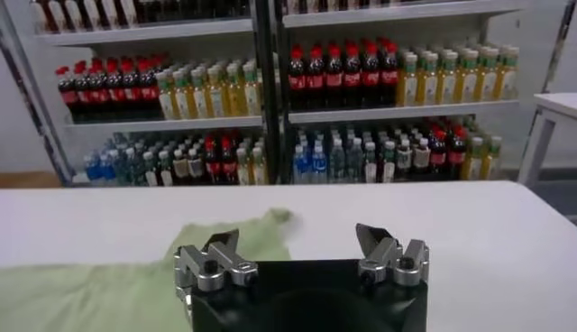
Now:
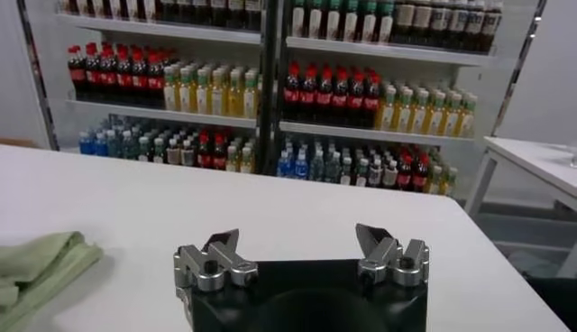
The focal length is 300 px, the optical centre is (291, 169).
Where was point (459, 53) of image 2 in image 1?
[487, 0]
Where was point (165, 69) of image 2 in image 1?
[157, 75]
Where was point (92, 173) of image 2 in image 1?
[61, 213]
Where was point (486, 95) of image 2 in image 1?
[529, 44]
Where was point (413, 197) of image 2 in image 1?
[465, 189]
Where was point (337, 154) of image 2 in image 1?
[358, 140]
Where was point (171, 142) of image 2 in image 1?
[176, 153]
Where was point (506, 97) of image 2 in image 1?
[558, 42]
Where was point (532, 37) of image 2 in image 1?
out of view
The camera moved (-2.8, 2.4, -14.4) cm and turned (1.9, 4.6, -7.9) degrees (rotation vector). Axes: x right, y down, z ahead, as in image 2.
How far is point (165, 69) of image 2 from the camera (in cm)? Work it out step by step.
Match in image 1: (157, 75)
Lens distortion: small
With the camera's turn undone = (157, 75) rotated by (-1.9, -4.6, 7.9) degrees = (143, 63)
Shift in x = 143 - 165 = -22 px
Pixels from centre = 143 - 291 = -148 px
Depth = (focal length * move right - pixels from centre * move ahead) / shift = (300 * (-2.8) - (-148) * (-14.4)) / (-22) = (-840 - 2131.2) / (-22) = -2971.2 / (-22) = 135.1 cm
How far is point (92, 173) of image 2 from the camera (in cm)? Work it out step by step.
Match in image 1: (61, 213)
Lens distortion: small
With the camera's turn undone = (61, 213) rotated by (-1.9, -4.6, 7.9) degrees = (14, 190)
Shift in x = 14 - 92 = -78 px
Pixels from centre = 14 - 291 = -277 px
Depth = (focal length * move right - pixels from centre * move ahead) / shift = (300 * (-2.8) - (-277) * (-14.4)) / (-78) = (-840 - 3988.8) / (-78) = -4828.8 / (-78) = 61.9 cm
